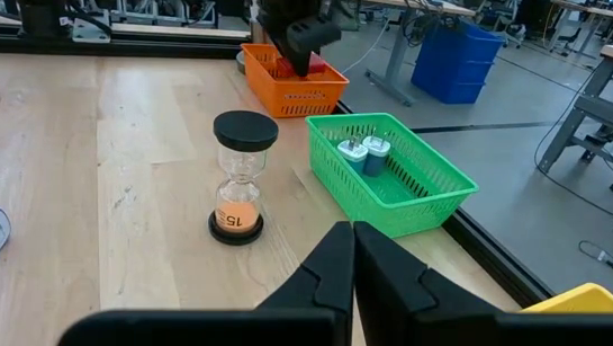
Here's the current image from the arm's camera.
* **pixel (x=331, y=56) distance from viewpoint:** 12.7 ft
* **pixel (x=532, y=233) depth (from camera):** 6.4 ft
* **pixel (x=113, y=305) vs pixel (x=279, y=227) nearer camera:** pixel (x=113, y=305)
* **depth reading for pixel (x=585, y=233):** 6.7 ft
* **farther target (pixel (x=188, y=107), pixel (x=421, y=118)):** pixel (x=421, y=118)
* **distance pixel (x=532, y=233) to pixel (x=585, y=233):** 1.2 ft
